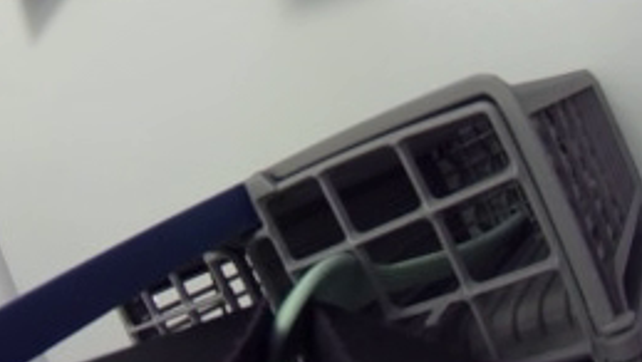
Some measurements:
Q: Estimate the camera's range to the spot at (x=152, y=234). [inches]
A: Roughly 4.6 inches from the viewpoint.
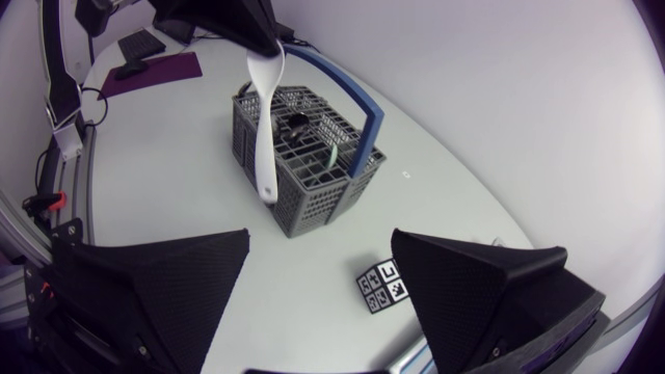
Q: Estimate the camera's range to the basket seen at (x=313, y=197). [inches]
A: Roughly 10.7 inches from the viewpoint.
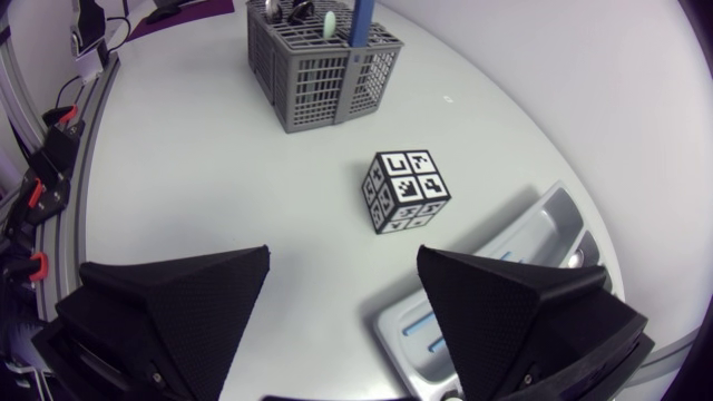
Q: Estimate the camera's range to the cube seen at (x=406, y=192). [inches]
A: Roughly 8.5 inches from the viewpoint.
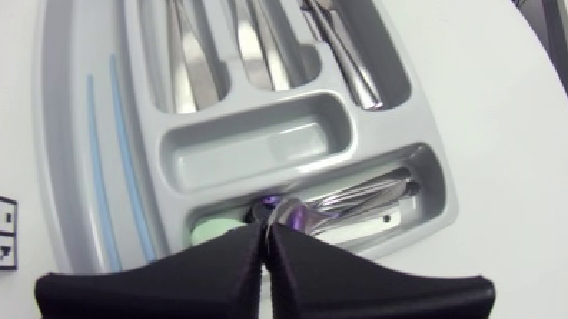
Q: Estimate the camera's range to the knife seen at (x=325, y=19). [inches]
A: Roughly 11.0 inches from the viewpoint.
